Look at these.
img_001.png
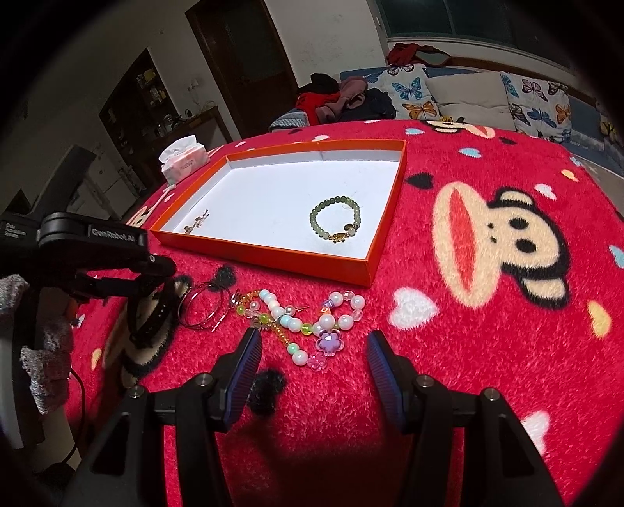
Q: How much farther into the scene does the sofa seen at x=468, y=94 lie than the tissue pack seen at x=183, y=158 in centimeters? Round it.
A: 52 cm.
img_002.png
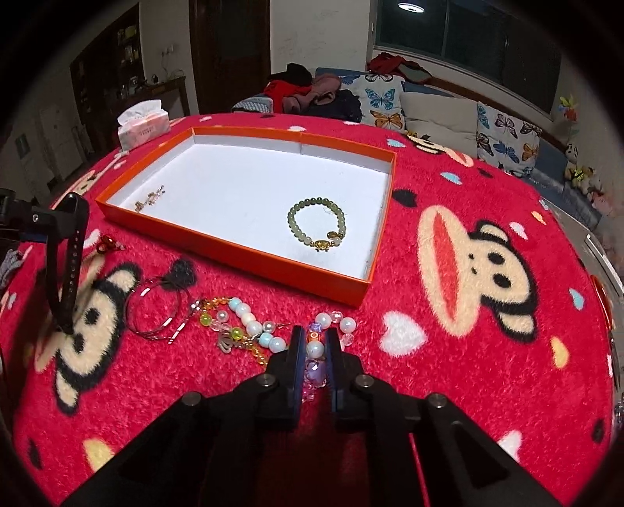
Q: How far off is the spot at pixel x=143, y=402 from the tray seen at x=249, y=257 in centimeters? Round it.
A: 12 cm.
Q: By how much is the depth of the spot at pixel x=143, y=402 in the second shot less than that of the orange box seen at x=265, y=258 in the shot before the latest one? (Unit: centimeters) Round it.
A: 9 cm.
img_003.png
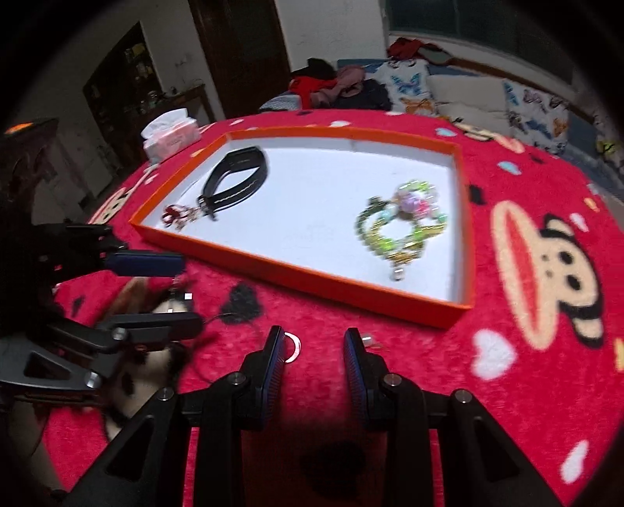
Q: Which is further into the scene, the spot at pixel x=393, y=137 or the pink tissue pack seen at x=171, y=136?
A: The pink tissue pack seen at x=171, y=136.
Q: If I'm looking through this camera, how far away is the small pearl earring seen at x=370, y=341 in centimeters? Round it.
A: 13 cm.
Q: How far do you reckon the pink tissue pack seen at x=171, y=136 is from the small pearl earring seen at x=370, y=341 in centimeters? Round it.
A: 50 cm.
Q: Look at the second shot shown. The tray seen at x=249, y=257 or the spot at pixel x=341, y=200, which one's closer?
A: The tray seen at x=249, y=257.
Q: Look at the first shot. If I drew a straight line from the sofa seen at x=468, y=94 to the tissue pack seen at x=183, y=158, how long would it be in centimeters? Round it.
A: 166 cm.
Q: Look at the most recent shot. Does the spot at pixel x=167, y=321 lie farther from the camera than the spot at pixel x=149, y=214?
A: No.
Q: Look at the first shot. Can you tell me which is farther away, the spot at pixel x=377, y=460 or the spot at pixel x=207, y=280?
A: The spot at pixel x=207, y=280.
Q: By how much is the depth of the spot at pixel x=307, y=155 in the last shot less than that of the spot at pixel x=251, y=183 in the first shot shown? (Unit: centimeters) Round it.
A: 6 cm.
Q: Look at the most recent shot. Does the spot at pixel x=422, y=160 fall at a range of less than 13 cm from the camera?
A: No.
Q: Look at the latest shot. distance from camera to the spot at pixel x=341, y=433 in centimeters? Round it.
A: 10 cm.
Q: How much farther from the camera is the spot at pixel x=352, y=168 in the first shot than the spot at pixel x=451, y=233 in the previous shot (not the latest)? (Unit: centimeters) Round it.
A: 7 cm.
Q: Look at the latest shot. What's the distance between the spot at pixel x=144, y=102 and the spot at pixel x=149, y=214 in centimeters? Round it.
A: 275 cm.
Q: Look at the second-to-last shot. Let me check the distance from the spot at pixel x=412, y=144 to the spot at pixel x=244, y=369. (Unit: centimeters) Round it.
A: 40 cm.
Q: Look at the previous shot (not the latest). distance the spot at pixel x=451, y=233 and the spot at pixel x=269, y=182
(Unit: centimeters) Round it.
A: 19 cm.
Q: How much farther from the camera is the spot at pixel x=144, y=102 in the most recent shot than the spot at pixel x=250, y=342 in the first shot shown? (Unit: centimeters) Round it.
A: 151 cm.
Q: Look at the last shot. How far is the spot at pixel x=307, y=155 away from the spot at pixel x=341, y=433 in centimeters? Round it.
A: 27 cm.
